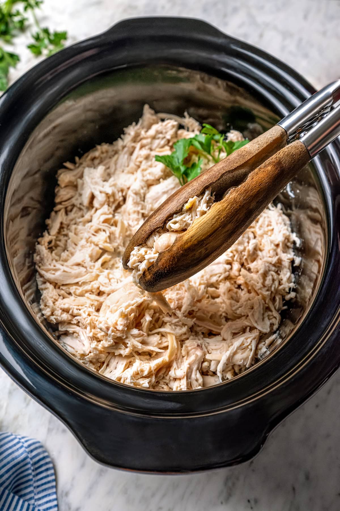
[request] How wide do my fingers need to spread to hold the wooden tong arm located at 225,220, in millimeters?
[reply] That'd be about 27 mm.
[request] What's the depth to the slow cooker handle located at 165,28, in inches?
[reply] Maybe 20 in.
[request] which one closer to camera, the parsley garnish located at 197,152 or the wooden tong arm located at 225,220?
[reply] The wooden tong arm is closer to the camera.
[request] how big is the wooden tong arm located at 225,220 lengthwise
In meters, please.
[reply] 0.14 m, roughly.
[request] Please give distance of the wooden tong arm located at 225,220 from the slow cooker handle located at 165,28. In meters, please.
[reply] Roughly 0.19 m in a straight line.
